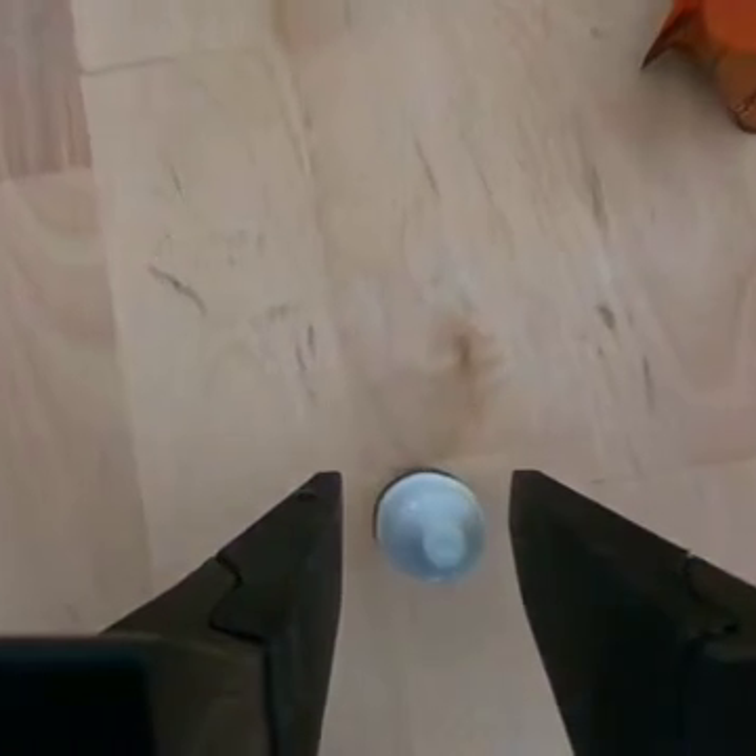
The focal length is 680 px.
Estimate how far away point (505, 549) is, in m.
0.140
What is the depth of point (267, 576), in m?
0.070
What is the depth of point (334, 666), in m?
0.138
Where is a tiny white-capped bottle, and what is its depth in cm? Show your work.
Position in the image: (427, 526)
Edge pixels: (429, 471), (429, 580)
Size in pixels = 580 − 471 = 109 px
Real size ≈ 1.6 cm
Distance from the camera = focal length × real size / size in pixels = 680 × 1.6 / 109 = 10.0 cm
